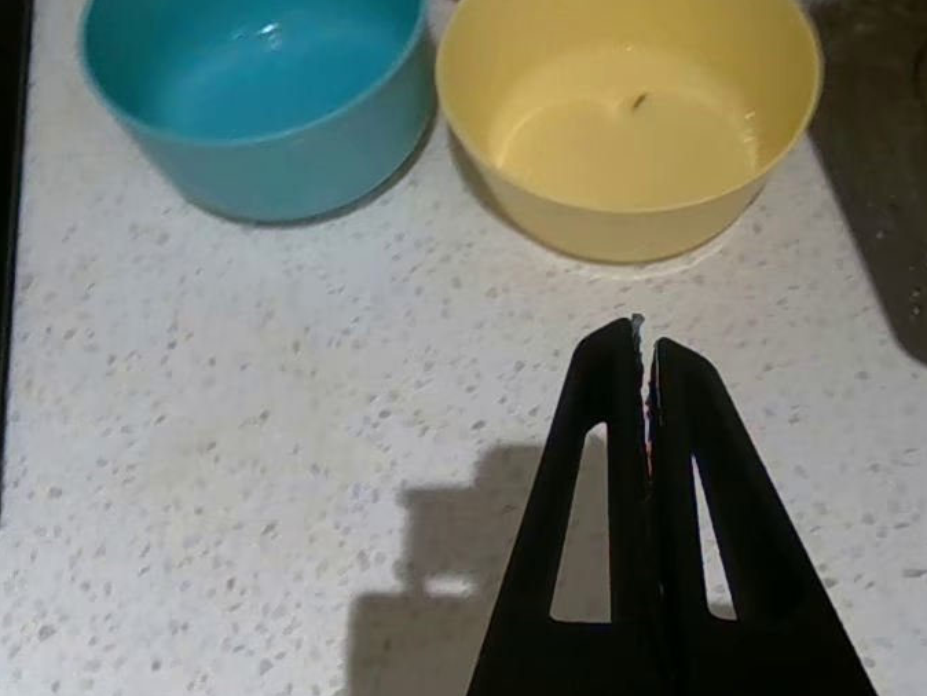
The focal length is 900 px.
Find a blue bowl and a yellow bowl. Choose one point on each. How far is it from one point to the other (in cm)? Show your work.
Blue bowl: pixel (255, 36), depth: about 34.4 cm
Yellow bowl: pixel (629, 61), depth: about 34.1 cm
Gap in the image plane: about 14.5 cm
Depth gap = 34.4 - 34.1 = 0.3 cm
Straight-line distance = sqrt(gap in the image plane^2 + depth gap^2) = sqrt(14.5^2 + 0.3^2) = 14.5 cm
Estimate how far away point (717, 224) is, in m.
0.29
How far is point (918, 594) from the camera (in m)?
0.26
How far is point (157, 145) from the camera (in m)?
0.28
